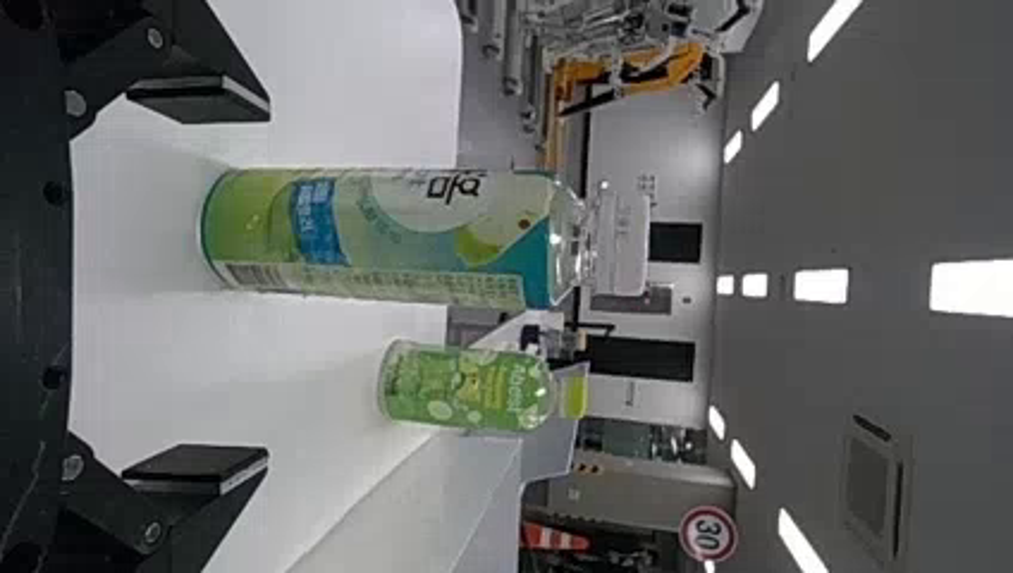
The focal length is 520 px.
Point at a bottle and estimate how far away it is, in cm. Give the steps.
Location: (447, 387)
Endpoints: (382, 380), (586, 398)
Span in pixels = √((586 - 382)² + (398 - 380)²) = 205 px
Real span ≈ 15.5 cm
Depth = focal length · real span / span in pixels = 520 · 15.5 / 205 = 39.3 cm
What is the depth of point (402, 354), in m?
0.40
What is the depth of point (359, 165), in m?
0.36
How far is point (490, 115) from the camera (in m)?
3.77
